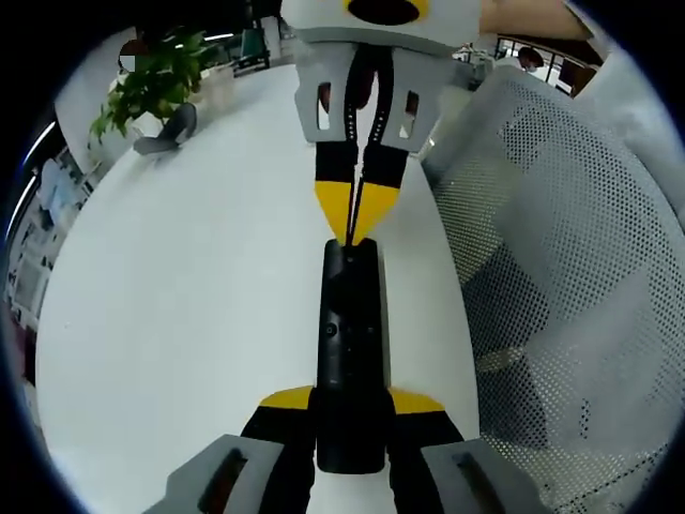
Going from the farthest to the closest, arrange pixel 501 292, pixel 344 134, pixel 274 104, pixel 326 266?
pixel 274 104 > pixel 501 292 > pixel 326 266 > pixel 344 134

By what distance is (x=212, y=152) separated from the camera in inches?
11.07

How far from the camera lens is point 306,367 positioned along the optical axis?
135 millimetres

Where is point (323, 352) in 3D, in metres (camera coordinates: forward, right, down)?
(0.121, -0.017, 0.043)

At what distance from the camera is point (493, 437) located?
0.11 meters

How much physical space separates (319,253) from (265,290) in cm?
5.1

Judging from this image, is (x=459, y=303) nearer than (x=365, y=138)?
Yes

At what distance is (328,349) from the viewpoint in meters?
0.12

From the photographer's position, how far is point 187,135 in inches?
12.94

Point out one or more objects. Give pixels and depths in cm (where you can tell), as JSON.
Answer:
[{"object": "black remote control", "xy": [350, 343], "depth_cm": 12.0}, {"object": "potted plant", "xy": [155, 81]}]

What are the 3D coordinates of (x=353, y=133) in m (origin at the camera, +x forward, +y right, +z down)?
(0.106, 0.000, -0.078)

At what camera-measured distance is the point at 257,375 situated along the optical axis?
5.19 inches

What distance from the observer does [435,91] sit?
8.3 cm

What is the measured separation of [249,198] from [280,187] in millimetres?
35

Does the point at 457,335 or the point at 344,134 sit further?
the point at 457,335

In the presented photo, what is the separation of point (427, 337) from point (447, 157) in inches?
7.63

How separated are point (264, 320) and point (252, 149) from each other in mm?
260

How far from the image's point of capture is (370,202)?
4.98 inches
